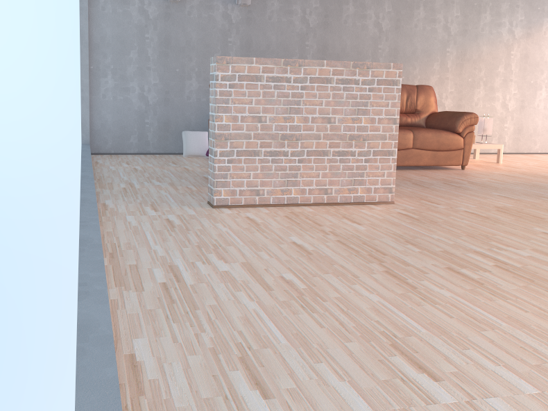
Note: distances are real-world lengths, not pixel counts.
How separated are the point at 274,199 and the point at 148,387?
283 cm

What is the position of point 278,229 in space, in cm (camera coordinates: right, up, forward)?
(3, -14, 375)

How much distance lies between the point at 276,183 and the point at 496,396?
284cm

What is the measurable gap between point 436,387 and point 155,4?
667 centimetres

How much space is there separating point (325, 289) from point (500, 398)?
996 mm

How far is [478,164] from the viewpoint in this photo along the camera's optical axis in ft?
25.3

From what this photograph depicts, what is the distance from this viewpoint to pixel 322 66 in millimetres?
4397

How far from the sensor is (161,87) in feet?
25.1

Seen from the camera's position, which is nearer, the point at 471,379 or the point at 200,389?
the point at 200,389

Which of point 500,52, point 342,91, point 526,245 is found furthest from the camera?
point 500,52

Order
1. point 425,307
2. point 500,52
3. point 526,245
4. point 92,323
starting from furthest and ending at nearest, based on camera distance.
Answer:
point 500,52 → point 526,245 → point 425,307 → point 92,323

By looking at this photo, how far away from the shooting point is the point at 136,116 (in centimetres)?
761

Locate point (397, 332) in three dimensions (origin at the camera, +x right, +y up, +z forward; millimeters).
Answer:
(431, -444, 2202)

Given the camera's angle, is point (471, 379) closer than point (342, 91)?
Yes

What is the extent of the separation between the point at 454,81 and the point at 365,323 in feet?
23.9

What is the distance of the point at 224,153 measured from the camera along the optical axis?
4.30m

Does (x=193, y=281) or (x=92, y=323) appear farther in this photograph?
(x=193, y=281)

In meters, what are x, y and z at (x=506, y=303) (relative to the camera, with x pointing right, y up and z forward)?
(0.94, -0.39, 2.56)

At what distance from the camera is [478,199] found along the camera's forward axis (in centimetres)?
511

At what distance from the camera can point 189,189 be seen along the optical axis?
16.8ft

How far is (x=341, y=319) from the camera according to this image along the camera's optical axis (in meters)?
2.30

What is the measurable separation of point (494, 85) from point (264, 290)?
753cm

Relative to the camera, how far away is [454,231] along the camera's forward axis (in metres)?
3.87
